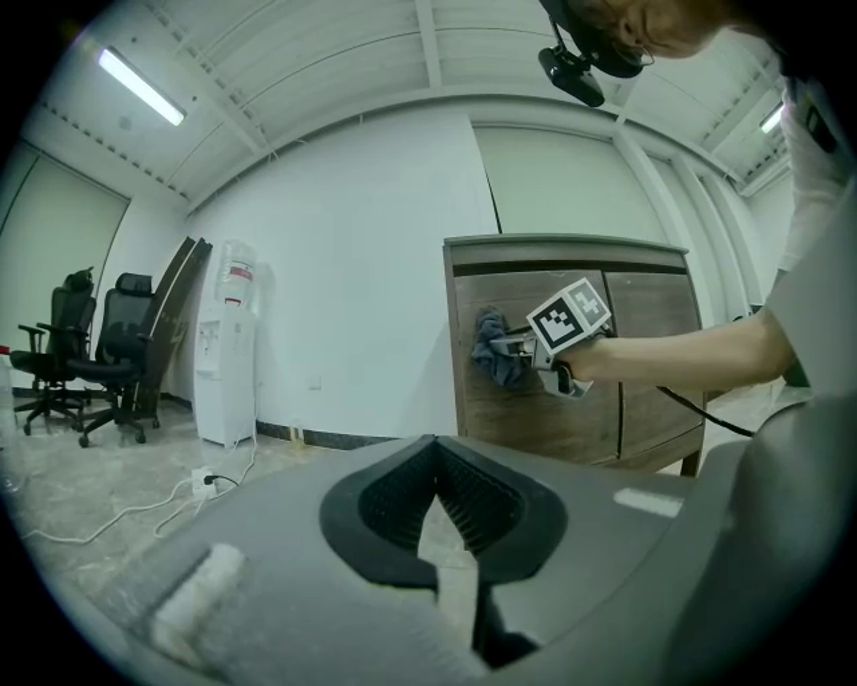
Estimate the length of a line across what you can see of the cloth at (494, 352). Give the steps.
True size ≈ 15.2 cm
Opposite edges: (478, 314), (509, 387)
Apparent size = √((509 − 478)² + (387 − 314)²) = 79 px
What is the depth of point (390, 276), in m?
1.00
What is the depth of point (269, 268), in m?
1.14
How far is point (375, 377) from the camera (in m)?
0.96
